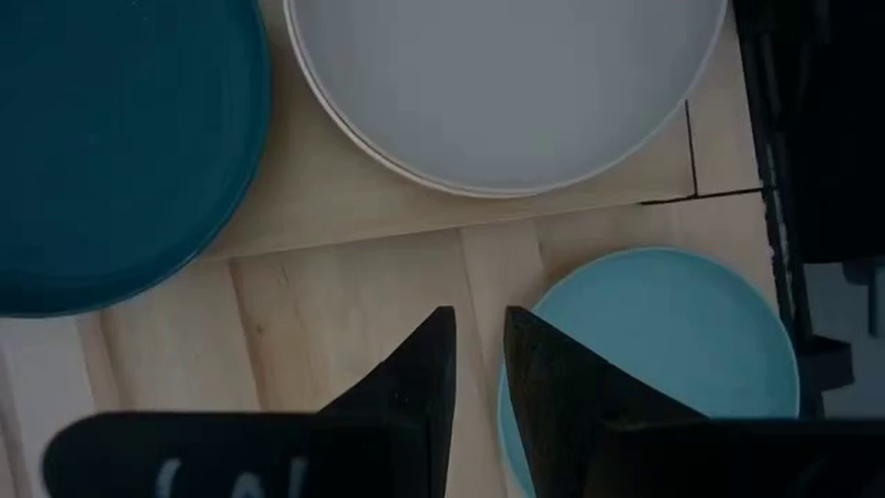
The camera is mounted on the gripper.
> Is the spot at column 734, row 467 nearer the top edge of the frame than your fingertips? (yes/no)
no
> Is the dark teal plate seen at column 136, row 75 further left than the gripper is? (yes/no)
yes
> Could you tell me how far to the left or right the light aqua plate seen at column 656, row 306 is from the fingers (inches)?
4.9 in right
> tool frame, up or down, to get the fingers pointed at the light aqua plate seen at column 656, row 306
down
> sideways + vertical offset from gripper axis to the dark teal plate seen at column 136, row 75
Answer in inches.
6.0 in left, 2.5 in up
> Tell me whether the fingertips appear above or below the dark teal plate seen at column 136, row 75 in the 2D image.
below
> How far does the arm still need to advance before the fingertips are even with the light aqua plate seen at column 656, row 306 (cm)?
16.1 cm
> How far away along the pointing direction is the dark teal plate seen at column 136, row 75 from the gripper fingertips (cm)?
12.1 cm
